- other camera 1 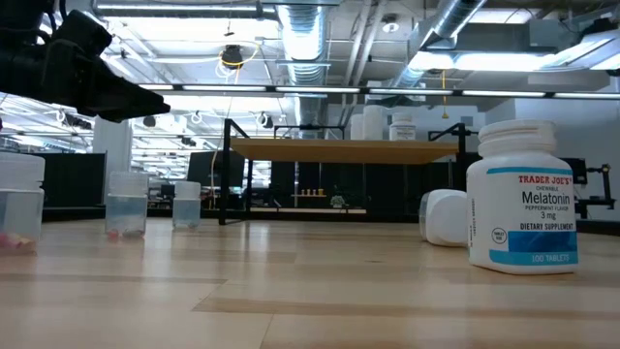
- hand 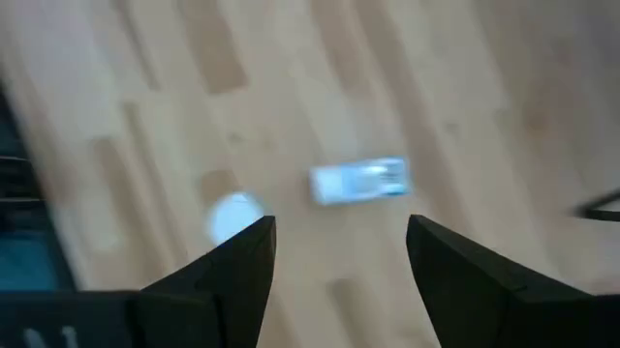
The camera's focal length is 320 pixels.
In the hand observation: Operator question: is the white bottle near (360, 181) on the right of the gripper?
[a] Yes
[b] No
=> [a]
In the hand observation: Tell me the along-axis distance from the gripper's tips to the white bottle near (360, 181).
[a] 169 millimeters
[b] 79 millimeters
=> [a]
